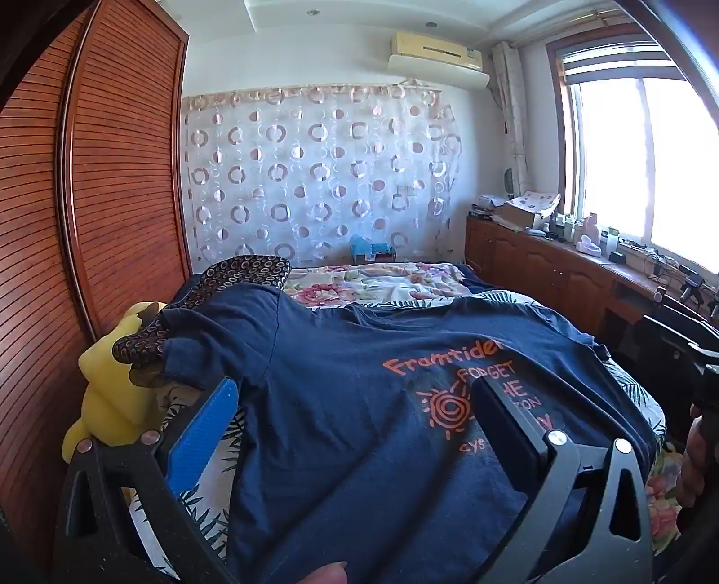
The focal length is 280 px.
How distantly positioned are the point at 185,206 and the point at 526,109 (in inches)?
111.12

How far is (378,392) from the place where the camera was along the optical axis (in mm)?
299

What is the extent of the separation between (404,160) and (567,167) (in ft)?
4.135

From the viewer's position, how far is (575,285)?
44.62 inches

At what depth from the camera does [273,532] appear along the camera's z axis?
0.151 metres

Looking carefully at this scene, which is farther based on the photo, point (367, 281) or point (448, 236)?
point (448, 236)

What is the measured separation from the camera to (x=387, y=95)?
168.3 cm

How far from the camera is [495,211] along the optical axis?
1.834 m

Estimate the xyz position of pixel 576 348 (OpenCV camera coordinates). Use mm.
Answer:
(360, 76, 338)

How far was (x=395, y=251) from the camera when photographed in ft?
6.589

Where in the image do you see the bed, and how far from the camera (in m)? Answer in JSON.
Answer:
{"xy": [372, 281], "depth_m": 1.299}

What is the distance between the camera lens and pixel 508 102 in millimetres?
1521

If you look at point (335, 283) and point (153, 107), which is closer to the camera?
point (153, 107)

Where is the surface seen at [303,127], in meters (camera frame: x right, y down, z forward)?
(-0.369, -1.269, 1.716)

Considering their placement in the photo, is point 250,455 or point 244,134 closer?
point 250,455

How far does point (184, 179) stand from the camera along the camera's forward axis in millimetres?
1702

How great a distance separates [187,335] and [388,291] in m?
0.992

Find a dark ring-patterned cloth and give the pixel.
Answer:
(242, 272)

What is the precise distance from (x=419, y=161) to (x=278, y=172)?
1.074m
